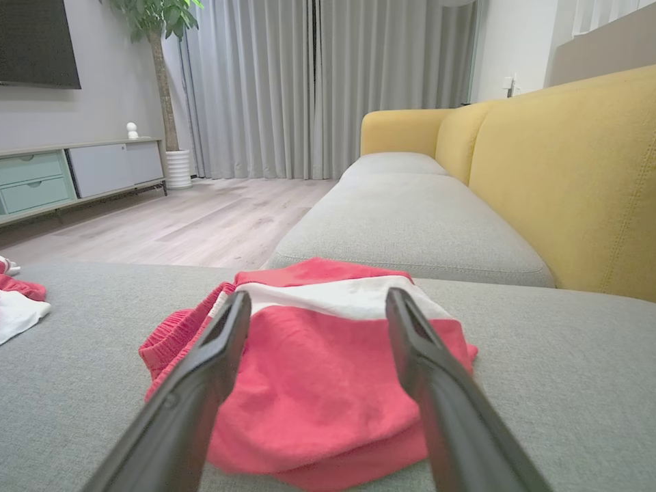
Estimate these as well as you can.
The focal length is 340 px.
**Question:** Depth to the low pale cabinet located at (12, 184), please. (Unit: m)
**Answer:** 1.75

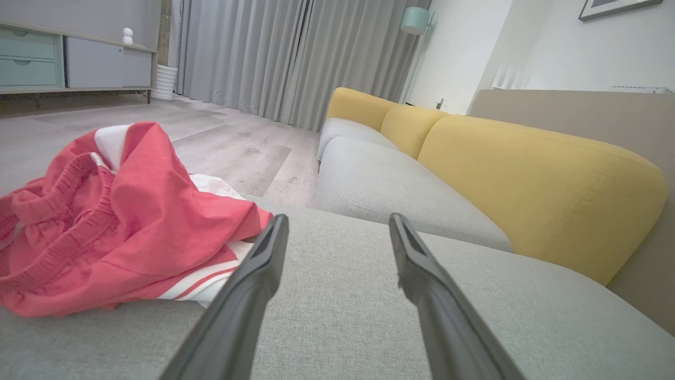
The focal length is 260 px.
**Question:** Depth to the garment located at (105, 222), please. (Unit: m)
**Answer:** 0.20

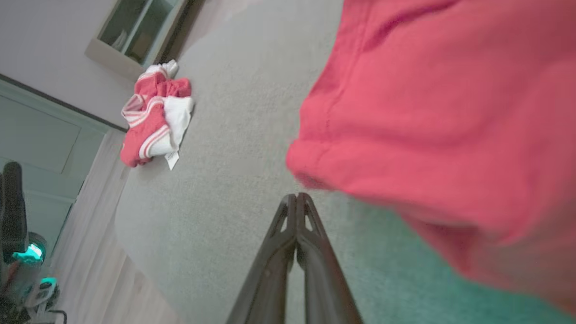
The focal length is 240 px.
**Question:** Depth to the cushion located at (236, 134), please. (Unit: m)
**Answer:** 0.27

